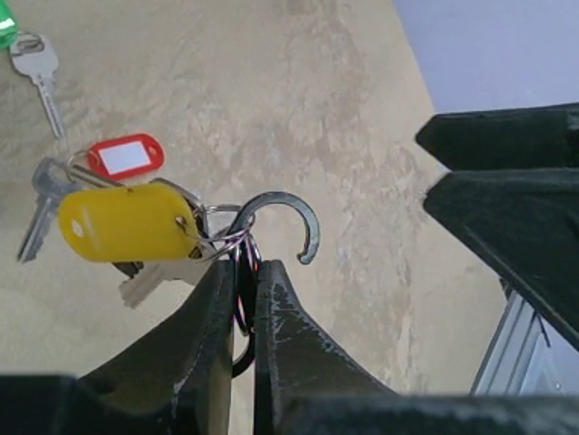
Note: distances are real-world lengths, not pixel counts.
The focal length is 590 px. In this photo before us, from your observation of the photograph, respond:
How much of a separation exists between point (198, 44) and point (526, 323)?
1.735ft

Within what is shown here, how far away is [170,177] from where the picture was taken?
0.338 meters

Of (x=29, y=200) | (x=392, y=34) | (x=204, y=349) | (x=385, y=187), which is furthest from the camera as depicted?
(x=392, y=34)

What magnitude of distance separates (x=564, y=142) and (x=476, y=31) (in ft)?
1.421

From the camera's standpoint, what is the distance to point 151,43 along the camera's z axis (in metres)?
0.340

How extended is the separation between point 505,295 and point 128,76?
0.524 metres

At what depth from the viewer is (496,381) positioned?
2.038ft

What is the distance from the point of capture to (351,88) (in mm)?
504

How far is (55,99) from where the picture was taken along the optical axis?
28.8 centimetres

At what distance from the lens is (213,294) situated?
11.5 cm

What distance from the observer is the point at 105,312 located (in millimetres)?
295

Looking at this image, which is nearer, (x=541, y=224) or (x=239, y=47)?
(x=541, y=224)

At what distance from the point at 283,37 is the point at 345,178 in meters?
0.121

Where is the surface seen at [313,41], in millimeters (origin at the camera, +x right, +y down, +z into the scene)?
(20, -143, 471)

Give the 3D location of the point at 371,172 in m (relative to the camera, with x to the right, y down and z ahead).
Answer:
(0.070, -0.039, 0.507)

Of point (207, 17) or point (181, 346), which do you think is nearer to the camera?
point (181, 346)

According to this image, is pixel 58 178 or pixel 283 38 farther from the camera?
pixel 283 38

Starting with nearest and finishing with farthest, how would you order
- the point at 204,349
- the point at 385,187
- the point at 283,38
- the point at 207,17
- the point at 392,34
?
the point at 204,349
the point at 207,17
the point at 283,38
the point at 385,187
the point at 392,34

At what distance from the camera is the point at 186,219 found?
0.486 ft

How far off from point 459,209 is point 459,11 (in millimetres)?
496

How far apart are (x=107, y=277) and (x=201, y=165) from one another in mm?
94

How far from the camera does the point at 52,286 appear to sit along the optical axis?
0.903 ft

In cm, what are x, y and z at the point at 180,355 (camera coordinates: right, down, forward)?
(-1.6, 2.0, 8.6)
